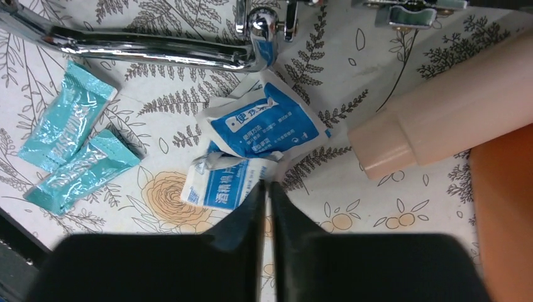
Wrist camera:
**Question:** To stack the teal packet near x=58, y=136 on top of the peach-coloured tube near x=471, y=105, which way across the picture must the teal packet near x=58, y=136 be moved, right or left?
**Answer:** Right

**Question:** If the arms must not cross, with one working from the image's left and the other from its right, which object goes to the left arm, the teal packet near x=58, y=136 or the peach-coloured tube near x=471, y=105?
**Answer:** The teal packet

**Question:** Dragging both straight at the camera, does the teal packet near x=58, y=136 reach it after the peach-coloured tube near x=471, y=105?
**Answer:** Yes

**Question:** Would an on-camera flash light the teal packet near x=58, y=136 less strongly than the peach-coloured tube near x=471, y=105?
**Answer:** Yes

